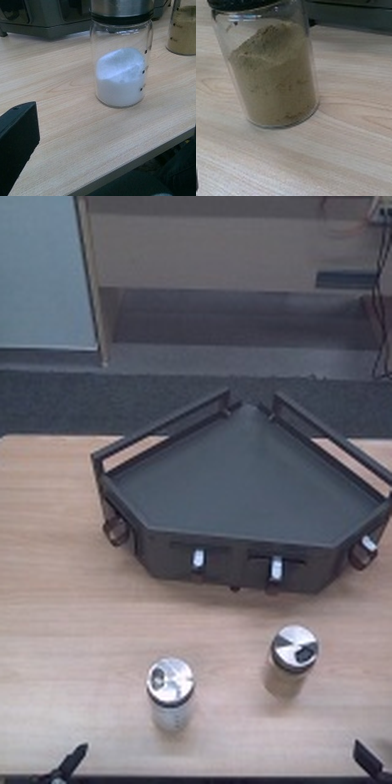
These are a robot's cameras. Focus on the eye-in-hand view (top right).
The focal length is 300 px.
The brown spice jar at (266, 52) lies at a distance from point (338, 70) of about ninety-five millimetres.
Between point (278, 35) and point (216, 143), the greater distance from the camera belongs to point (216, 143).
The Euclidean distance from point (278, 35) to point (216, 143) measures eighty-five millimetres.
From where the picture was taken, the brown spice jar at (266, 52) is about one hundred seventy millimetres away.
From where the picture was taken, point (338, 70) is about two hundred forty-nine millimetres away.
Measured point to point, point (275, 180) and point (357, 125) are sixty-two millimetres apart.
